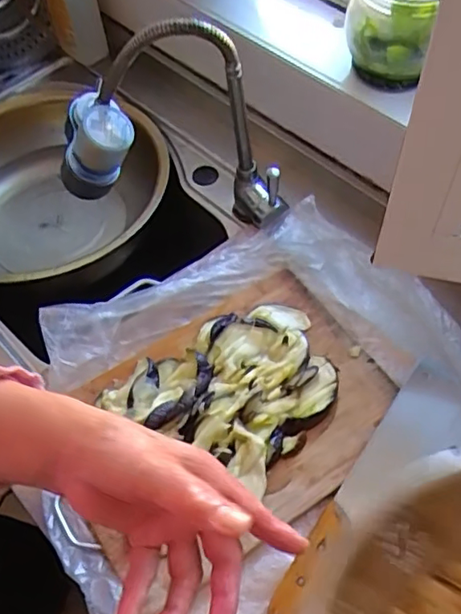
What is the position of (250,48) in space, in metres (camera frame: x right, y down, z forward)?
(0.026, -0.330, 0.745)

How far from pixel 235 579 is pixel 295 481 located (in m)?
0.225

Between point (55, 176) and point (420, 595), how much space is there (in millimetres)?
810

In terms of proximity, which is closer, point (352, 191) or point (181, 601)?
point (181, 601)

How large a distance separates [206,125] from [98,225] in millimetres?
253

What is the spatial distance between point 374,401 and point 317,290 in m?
0.147

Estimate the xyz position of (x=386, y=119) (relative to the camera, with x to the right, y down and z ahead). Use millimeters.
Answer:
(173, -208, 648)

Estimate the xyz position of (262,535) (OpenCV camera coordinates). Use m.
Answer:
(0.020, 0.142, 0.357)

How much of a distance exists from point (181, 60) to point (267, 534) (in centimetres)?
69.5

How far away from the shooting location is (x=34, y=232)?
3.038ft

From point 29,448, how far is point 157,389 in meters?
0.265

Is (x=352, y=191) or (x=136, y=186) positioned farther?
(x=136, y=186)

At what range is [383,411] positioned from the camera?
594 mm

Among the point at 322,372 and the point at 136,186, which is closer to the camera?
the point at 322,372

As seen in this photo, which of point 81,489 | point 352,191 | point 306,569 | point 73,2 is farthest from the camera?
point 73,2

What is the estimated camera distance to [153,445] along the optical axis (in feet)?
1.062

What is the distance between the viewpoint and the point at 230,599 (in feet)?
1.124

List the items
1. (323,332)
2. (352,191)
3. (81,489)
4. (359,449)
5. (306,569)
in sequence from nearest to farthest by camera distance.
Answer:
(81,489), (306,569), (359,449), (323,332), (352,191)

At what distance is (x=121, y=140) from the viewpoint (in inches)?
24.41

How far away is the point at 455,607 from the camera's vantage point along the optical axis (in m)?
0.321

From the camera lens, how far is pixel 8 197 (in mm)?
926

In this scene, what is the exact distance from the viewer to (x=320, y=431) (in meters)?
0.591

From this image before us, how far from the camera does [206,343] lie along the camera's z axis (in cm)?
62.7
